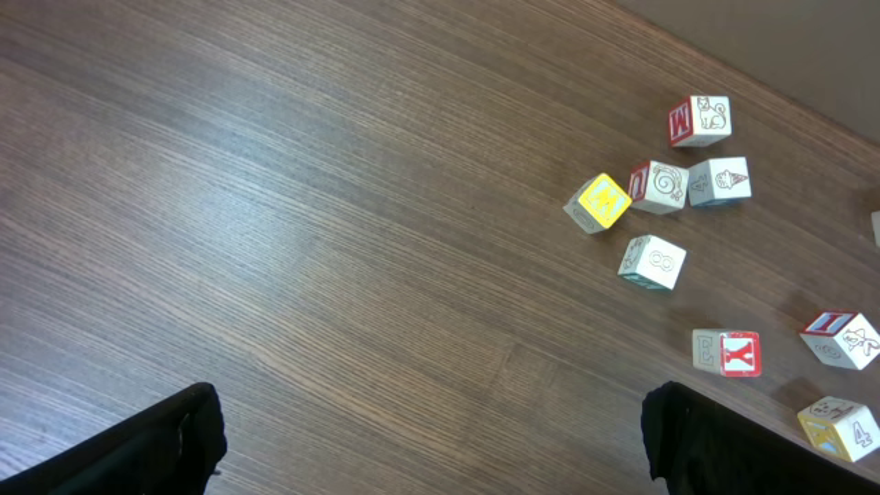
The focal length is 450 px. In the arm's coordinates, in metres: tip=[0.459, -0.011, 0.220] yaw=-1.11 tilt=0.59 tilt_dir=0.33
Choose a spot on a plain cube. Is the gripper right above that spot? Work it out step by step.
Plain cube: at (657, 179)
Spot straight below the gripper: (411, 336)
Offset right in the image ≈ 0.174 m
Offset up in the image ≈ 0.112 m
Image right, in the arm's axes = (cos(yaw), sin(yaw)) = (cos(-1.11), sin(-1.11)) = (0.445, -0.896)
Image up, in the arm's axes = (-sin(yaw), cos(yaw)) = (0.896, 0.445)
Move = offset right × image right + offset up × image up = 0.174 × (0.445, -0.896) + 0.112 × (0.896, 0.445) = (0.178, -0.106) m
New position = tip + move = (0.459, -0.011) + (0.178, -0.106) = (0.637, -0.117) m
Length of the move = √(0.178² + (-0.106)²) = 0.207 m
Lined up (within 0.02 m)? 0.207 ≥ 0.02, so no
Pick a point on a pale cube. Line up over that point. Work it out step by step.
Pale cube: at (719, 186)
Spot straight below the gripper: (411, 336)
Offset right in the image ≈ 0.222 m
Offset up in the image ≈ 0.110 m
Image right, in the arm's axes = (cos(yaw), sin(yaw)) = (cos(-1.11), sin(-1.11)) = (0.445, -0.896)
Image up, in the arm's axes = (-sin(yaw), cos(yaw)) = (0.896, 0.445)
Move = offset right × image right + offset up × image up = 0.222 × (0.445, -0.896) + 0.110 × (0.896, 0.445) = (0.197, -0.150) m
New position = tip + move = (0.459, -0.011) + (0.197, -0.150) = (0.656, -0.161) m
Length of the move = √(0.197² + (-0.150)²) = 0.248 m
Lined up before the move (within 0.02 m)? 0.248 ≥ 0.02, so no
